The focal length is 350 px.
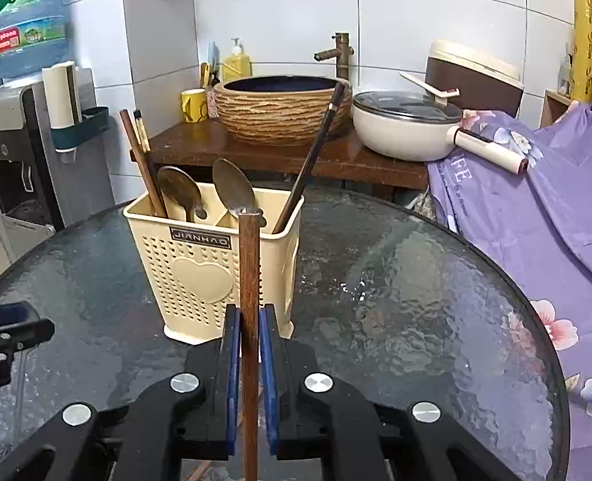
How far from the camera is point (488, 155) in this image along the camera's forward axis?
2.152ft

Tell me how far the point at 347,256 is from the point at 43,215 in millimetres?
905

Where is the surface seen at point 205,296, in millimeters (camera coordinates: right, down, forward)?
(-79, 50, 300)

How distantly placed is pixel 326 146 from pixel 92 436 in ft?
2.88

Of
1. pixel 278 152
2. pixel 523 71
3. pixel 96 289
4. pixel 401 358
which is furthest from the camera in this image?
pixel 523 71

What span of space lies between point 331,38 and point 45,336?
1.16m

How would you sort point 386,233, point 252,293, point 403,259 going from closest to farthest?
point 252,293 < point 403,259 < point 386,233

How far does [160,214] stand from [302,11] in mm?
1025

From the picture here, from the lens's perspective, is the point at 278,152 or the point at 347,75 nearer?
the point at 278,152

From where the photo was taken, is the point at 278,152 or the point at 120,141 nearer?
the point at 278,152

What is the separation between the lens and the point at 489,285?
43.6 centimetres

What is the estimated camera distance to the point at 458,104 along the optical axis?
0.83m

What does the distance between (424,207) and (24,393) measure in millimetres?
816

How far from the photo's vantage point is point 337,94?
0.880ft

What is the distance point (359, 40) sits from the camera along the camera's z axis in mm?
1018

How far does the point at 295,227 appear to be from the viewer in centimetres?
27.8

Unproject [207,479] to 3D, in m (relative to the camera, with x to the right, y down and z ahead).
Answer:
(-0.063, 0.195, 0.229)

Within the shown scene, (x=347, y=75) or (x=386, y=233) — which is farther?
(x=347, y=75)

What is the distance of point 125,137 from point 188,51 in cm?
41.5

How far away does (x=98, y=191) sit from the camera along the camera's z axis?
100.5 centimetres

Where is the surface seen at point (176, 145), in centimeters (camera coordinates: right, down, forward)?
(-33.0, -26.7, 91.2)

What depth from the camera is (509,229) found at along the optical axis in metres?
0.64

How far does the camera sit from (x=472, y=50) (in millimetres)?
790
